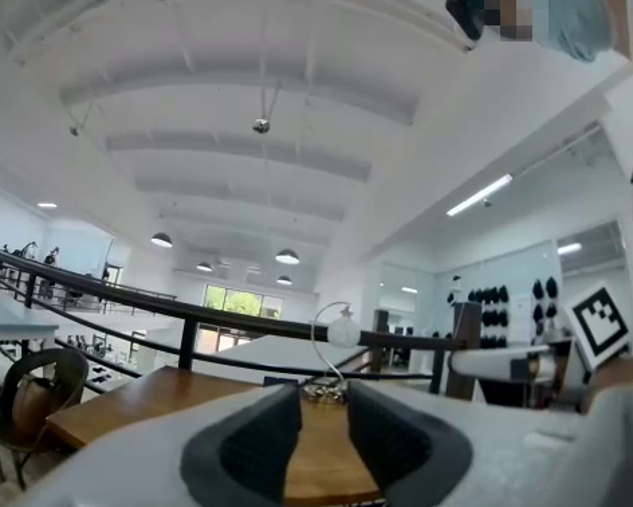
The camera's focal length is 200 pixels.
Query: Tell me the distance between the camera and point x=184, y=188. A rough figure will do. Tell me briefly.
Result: Somewhere near 4.4 m.
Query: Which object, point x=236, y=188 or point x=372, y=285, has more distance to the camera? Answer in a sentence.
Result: That's point x=236, y=188.
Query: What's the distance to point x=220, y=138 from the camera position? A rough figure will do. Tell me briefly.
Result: 3.3 m from the camera.
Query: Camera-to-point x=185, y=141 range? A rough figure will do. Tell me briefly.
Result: Maybe 3.3 m.
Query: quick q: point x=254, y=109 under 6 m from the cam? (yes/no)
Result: Yes.
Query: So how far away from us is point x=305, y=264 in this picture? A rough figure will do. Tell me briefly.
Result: Maybe 6.9 m.
